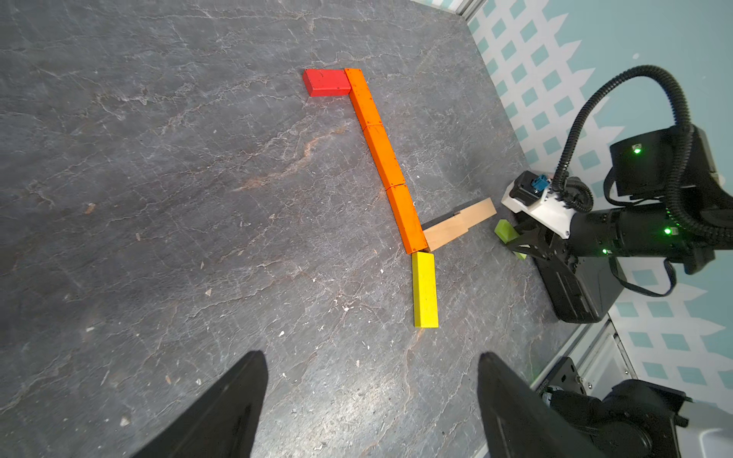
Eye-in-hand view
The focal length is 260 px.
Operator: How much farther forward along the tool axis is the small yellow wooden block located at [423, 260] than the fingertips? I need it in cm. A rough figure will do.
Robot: 22cm.
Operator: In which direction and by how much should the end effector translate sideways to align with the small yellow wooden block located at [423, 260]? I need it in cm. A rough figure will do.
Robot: 7cm right.
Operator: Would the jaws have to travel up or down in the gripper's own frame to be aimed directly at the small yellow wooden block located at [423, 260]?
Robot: Down.
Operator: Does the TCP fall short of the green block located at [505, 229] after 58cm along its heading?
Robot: No.
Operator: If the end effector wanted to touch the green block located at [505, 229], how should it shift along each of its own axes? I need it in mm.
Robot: 233mm right, 120mm down, 323mm forward.
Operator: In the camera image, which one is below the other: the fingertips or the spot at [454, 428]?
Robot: The spot at [454, 428].
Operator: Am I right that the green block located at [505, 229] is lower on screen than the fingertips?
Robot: No.
